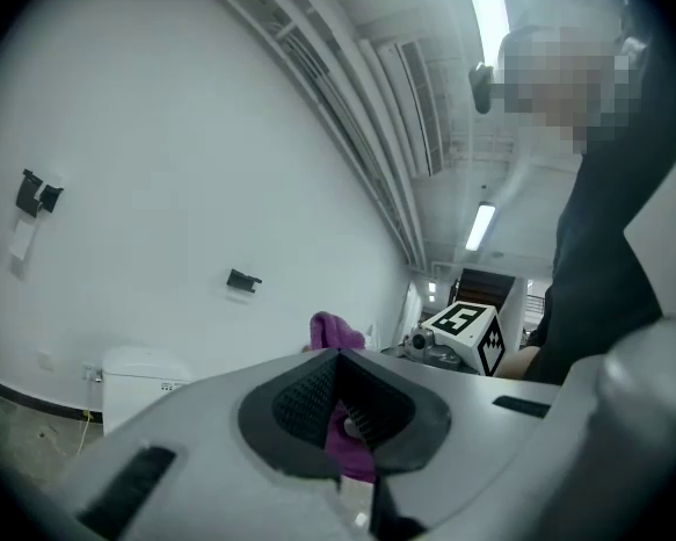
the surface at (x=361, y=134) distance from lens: 1.3 m
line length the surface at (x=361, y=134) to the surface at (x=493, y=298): 4.4 m
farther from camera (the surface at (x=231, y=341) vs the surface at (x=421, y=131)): The surface at (x=421, y=131)
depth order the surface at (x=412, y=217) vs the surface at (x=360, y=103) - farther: The surface at (x=412, y=217)
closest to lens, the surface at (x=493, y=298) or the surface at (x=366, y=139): The surface at (x=366, y=139)
